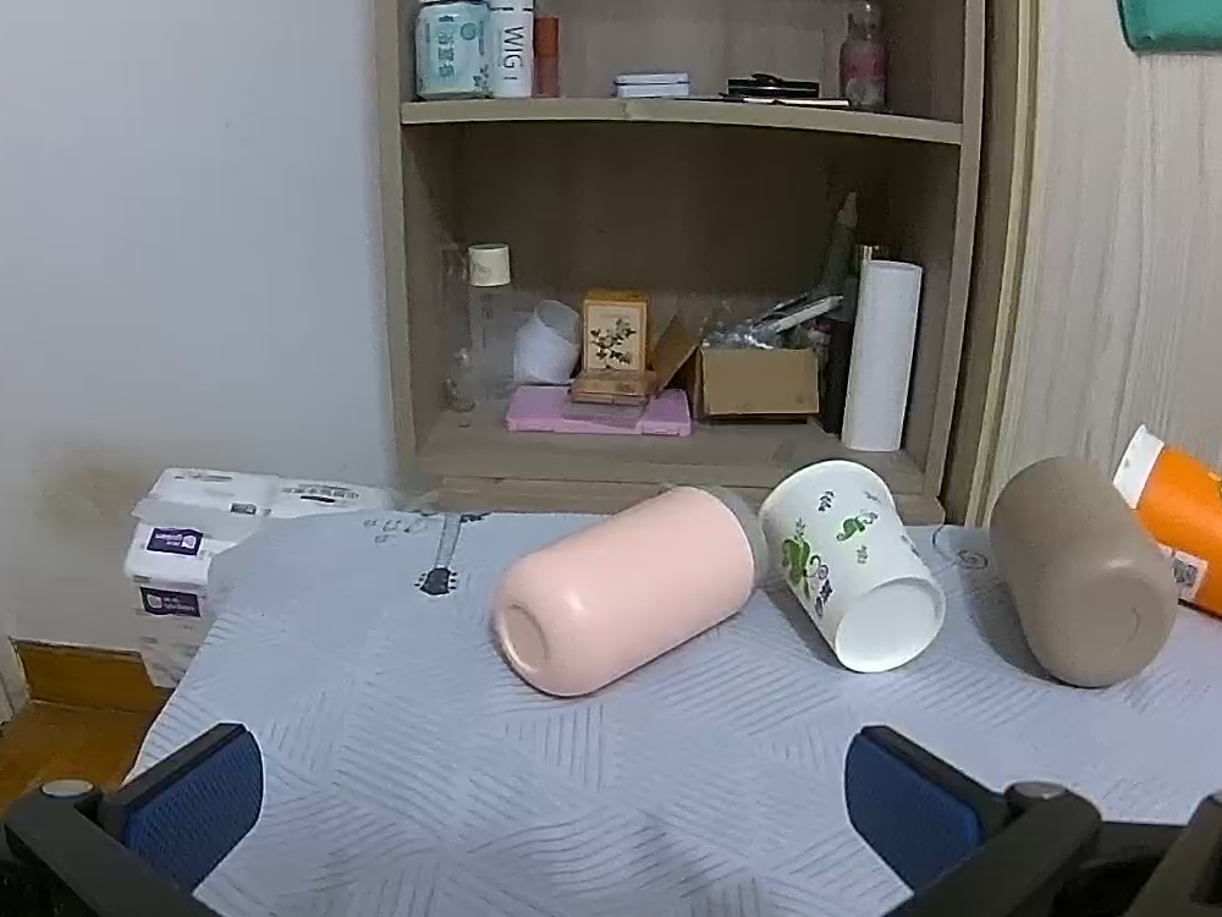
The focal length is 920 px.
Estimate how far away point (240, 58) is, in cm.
98.7
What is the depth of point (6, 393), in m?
1.208
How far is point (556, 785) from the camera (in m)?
0.321
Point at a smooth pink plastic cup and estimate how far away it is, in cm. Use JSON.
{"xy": [590, 607], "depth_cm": 35.0}
